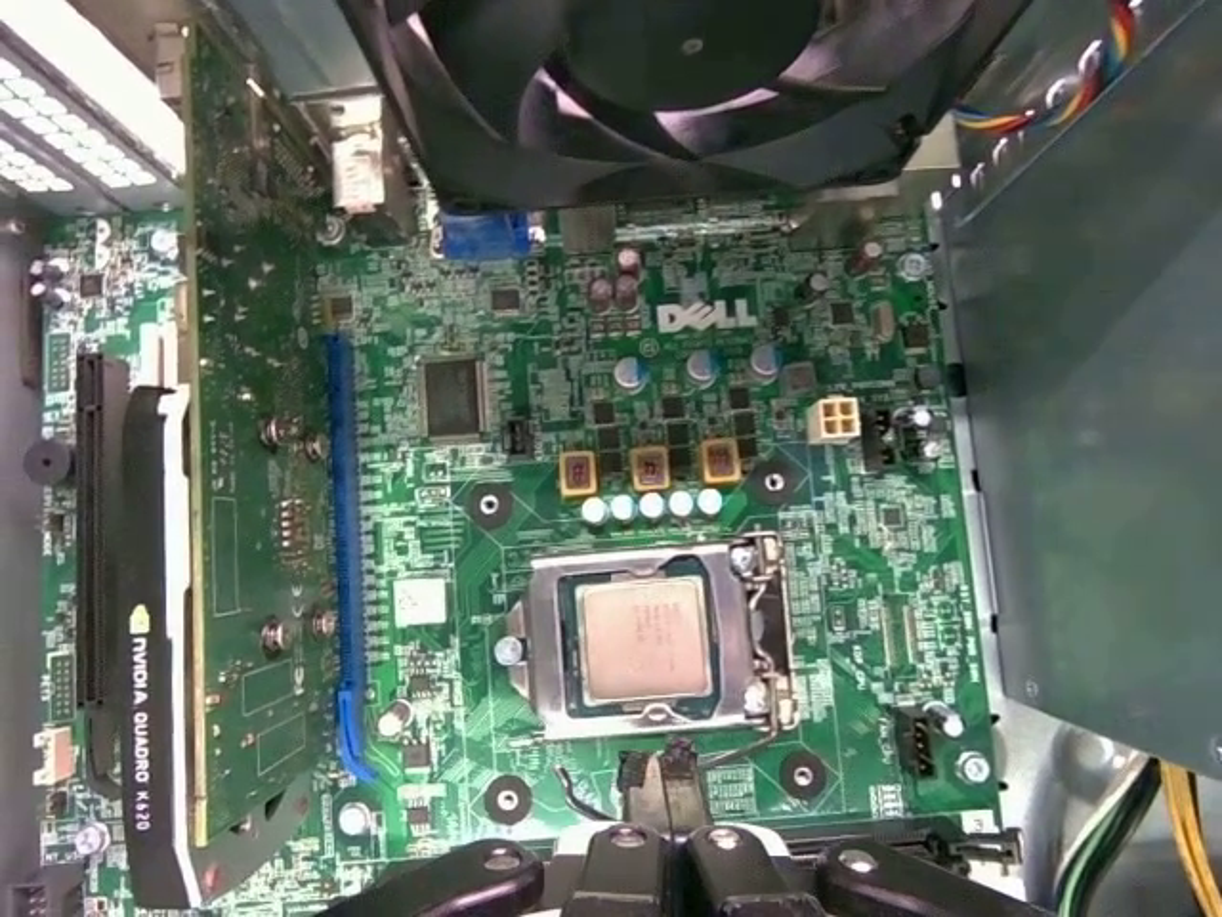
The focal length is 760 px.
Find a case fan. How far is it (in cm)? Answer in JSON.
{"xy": [669, 86], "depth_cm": 11.8}
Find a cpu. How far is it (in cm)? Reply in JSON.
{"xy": [640, 642], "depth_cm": 19.0}
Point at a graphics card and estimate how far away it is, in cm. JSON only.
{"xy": [144, 631], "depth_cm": 12.6}
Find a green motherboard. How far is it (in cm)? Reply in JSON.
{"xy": [841, 554], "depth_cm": 19.8}
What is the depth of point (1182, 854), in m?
0.17
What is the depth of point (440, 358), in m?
0.20
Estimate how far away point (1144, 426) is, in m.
0.14
